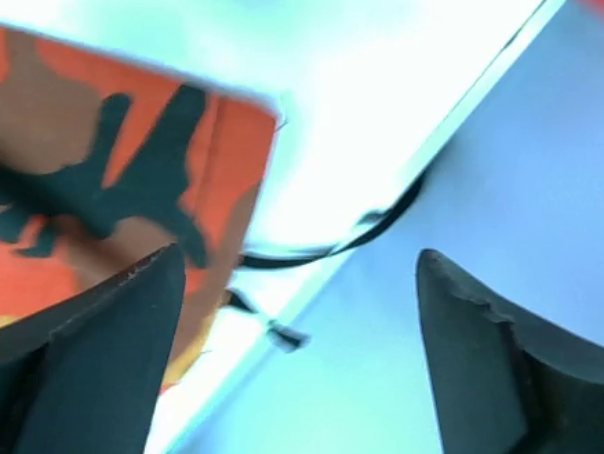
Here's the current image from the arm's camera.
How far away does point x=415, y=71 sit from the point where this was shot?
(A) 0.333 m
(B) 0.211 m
B
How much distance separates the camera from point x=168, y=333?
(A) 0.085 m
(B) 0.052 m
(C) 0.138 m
C
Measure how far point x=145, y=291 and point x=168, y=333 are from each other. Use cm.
2.1 cm
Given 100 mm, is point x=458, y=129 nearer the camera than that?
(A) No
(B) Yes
A
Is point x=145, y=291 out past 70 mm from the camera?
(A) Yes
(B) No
A
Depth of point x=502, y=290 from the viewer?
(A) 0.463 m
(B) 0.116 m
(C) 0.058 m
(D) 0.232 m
D
